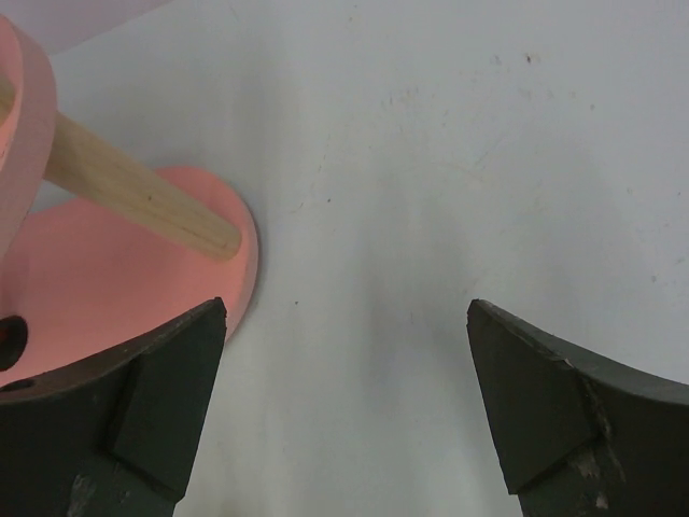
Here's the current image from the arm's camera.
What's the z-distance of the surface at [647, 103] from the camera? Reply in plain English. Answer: The surface at [647, 103] appears at a camera distance of 0.278m.
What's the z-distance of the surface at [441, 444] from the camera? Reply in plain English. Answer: The surface at [441, 444] appears at a camera distance of 0.256m.
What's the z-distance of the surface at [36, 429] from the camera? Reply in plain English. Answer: The surface at [36, 429] appears at a camera distance of 0.060m.
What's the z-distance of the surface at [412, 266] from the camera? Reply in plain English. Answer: The surface at [412, 266] appears at a camera distance of 0.295m.
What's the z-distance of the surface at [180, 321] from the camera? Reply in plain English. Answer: The surface at [180, 321] appears at a camera distance of 0.119m.
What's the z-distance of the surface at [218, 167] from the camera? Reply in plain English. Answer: The surface at [218, 167] appears at a camera distance of 0.377m.
